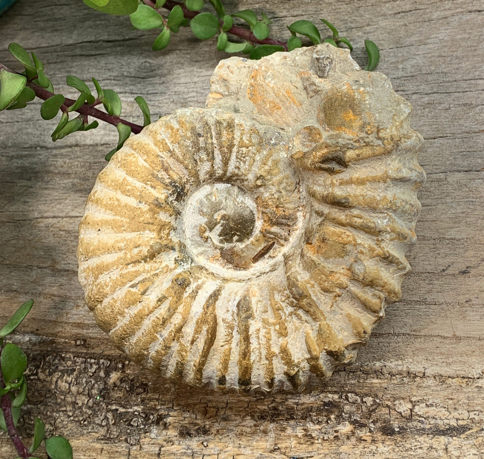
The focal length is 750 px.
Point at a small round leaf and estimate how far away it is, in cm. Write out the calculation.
Pixel: (306, 30)
Edges: (292, 22), (320, 38)
Span in the image = sqrt((320 - 292)**2 + (38 - 22)**2) = 32 px
Actual span ~ 1.2 cm
Depth = focal length * actual span / span in the image = 750 * 1.2 / 32 = 28.1 cm
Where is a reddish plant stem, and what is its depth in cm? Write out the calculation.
Pixel: (85, 108)
Edges: (26, 84), (141, 131)
Span in the image = sqrt((141 - 26)**2 + (131 - 84)**2) = 124 px
Actual span ~ 4.6 cm
Depth = focal length * actual span / span in the image = 750 * 4.6 / 124 = 27.8 cm
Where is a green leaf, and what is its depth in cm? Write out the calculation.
Pixel: (121, 140)
Edges: (108, 160), (127, 126)
Span in the image = sqrt((127 - 108)**2 + (160 - 126)**2) = 39 px
Actual span ~ 1.4 cm
Depth = focal length * actual span / span in the image = 750 * 1.4 / 39 = 26.9 cm
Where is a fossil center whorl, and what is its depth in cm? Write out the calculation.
Pixel: (220, 225)
Edges: (216, 183), (225, 268)
Span in the image = sqrt((225 - 216)**2 + (268 - 183)**2) = 85 px
Actual span ~ 2.9 cm
Depth = focal length * actual span / span in the image = 750 * 2.9 / 85 = 25.6 cm
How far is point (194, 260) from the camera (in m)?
0.254
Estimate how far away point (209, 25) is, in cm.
29.2
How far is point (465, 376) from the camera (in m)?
0.285
